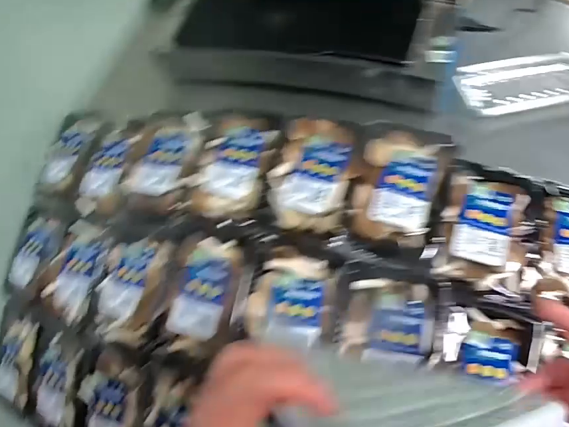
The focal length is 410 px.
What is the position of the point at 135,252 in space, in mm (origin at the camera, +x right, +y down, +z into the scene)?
(-216, 47, 555)

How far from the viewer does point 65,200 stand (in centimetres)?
62.0

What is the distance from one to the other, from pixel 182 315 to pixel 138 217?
16.4cm

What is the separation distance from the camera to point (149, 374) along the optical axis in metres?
0.48

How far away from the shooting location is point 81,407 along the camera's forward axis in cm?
48.5

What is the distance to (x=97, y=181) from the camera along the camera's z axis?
60.6 centimetres

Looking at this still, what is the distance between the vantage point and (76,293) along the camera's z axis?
0.56 m

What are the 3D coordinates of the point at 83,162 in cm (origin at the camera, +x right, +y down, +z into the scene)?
(-34.9, -9.5, 63.4)

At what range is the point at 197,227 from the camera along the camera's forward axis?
541 millimetres

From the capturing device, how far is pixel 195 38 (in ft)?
2.29

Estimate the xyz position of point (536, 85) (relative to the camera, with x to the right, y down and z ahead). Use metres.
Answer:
(0.380, -0.223, 0.542)

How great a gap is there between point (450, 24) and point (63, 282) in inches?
27.52

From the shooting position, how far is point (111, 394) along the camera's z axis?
483 millimetres

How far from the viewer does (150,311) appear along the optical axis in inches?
20.01
